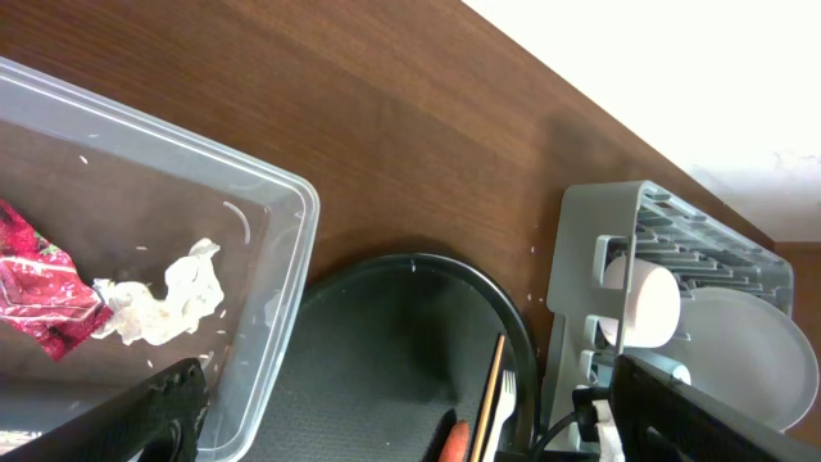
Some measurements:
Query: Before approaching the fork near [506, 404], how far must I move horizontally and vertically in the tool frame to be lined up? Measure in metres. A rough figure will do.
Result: Right 0.11 metres, then down 0.32 metres
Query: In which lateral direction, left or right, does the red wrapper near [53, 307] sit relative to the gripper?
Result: Left
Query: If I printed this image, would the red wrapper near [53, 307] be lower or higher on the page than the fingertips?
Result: Higher
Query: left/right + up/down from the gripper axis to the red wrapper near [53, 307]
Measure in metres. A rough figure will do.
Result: Left 0.23 metres, then down 0.09 metres
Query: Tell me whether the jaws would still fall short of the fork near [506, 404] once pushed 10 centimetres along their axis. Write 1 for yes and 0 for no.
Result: 1
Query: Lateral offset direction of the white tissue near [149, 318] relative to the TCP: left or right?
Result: Left
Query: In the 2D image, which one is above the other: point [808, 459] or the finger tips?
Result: The finger tips
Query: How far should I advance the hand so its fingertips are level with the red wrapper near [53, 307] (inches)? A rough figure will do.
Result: 6 inches
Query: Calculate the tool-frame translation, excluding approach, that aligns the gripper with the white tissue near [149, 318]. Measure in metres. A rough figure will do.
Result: Left 0.18 metres, then down 0.11 metres
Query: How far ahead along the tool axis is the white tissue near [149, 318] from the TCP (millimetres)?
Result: 163 millimetres
